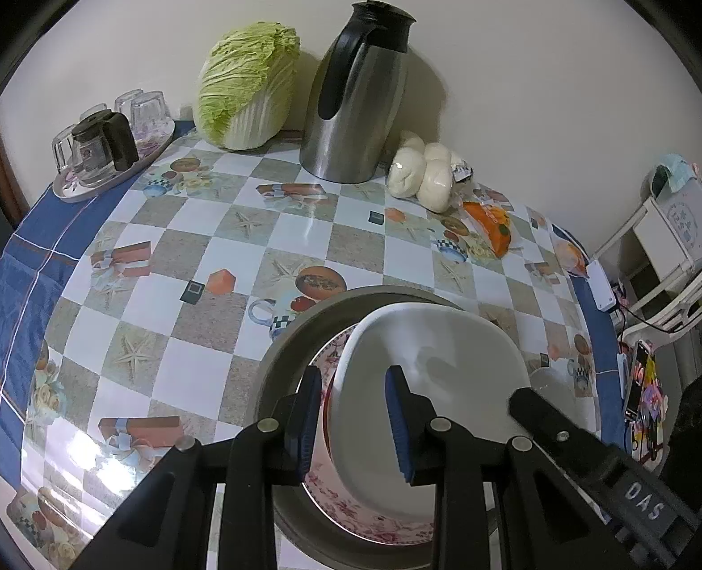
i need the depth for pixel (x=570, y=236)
54.3 centimetres.
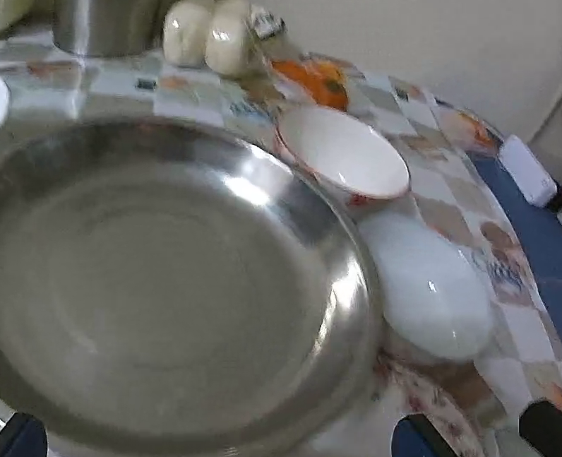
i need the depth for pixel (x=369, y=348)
19.9 centimetres.
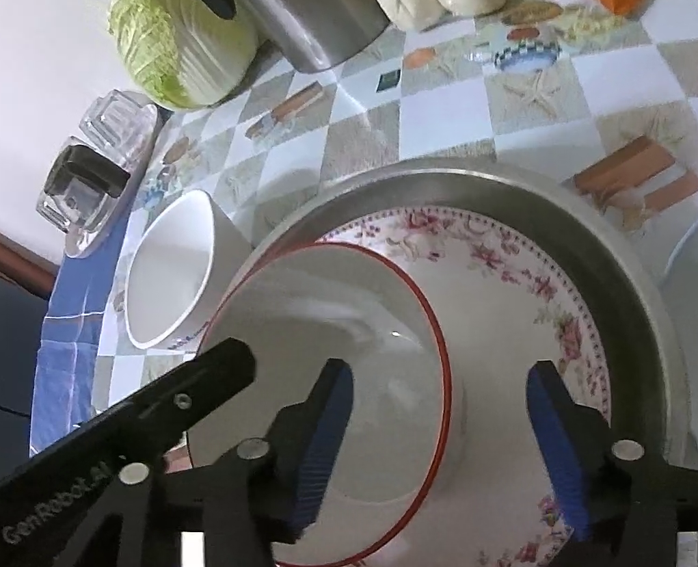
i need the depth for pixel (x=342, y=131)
32.2 centimetres.
